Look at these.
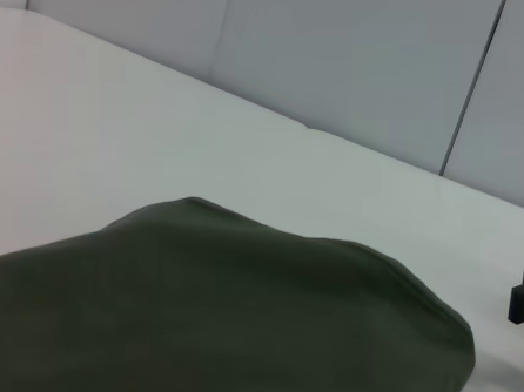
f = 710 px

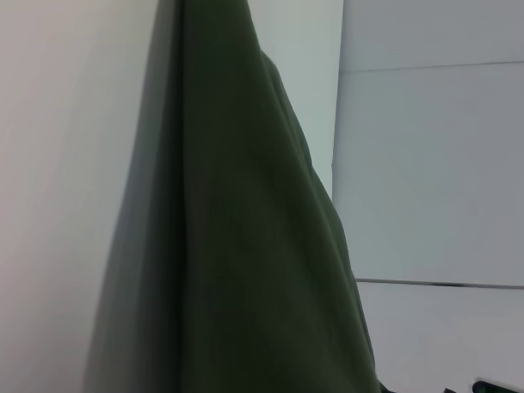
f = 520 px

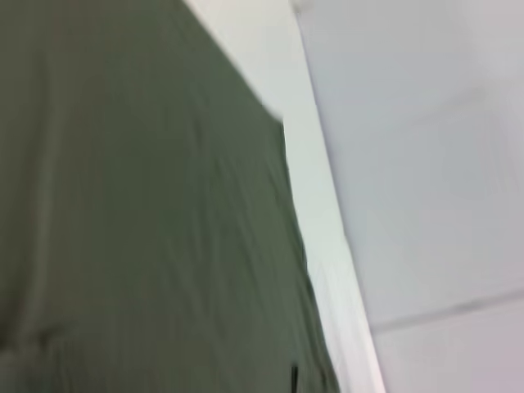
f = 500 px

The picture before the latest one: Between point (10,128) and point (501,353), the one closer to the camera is point (10,128).
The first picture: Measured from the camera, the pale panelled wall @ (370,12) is 91.4 centimeters away.
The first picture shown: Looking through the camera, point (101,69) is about 94.2 centimeters away.
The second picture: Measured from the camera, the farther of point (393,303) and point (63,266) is point (393,303).
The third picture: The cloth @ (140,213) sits 36.2 centimeters from the camera.
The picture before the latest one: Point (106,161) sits 17.1 centimeters from the camera.
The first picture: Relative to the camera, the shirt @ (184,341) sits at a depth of 36.1 centimeters.
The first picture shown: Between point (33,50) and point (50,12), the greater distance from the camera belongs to point (50,12).
